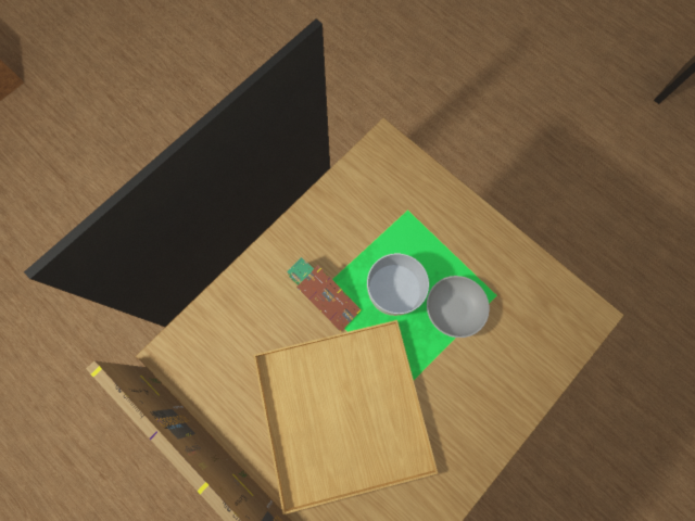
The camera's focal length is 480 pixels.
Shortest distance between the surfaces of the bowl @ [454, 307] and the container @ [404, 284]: 0.009 m
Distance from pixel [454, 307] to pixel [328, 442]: 0.384 m
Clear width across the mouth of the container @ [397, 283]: 0.122 m
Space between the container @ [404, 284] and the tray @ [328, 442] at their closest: 0.010 m
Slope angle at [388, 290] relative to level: 0°
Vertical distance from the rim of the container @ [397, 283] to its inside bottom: 0.064 m
